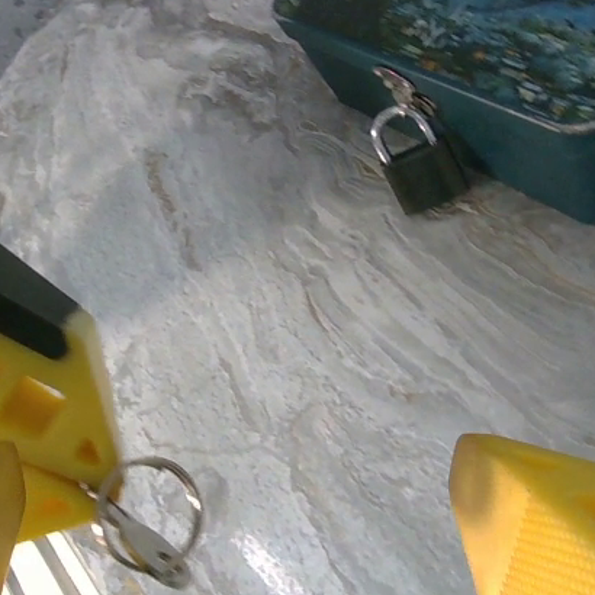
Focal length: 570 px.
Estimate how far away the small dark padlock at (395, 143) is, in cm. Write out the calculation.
True size: about 2.7 cm
Edge pixels: (375, 153), (432, 126)
Size in the image = sqrt((432 - 375)^2 + (153 - 126)^2) = 63 px
Distance = focal length * true size / size in the image = 570 * 2.7 / 63 = 24.4 cm
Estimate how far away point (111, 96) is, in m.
0.476
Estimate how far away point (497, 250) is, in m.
0.247
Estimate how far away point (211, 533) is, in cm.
26.9
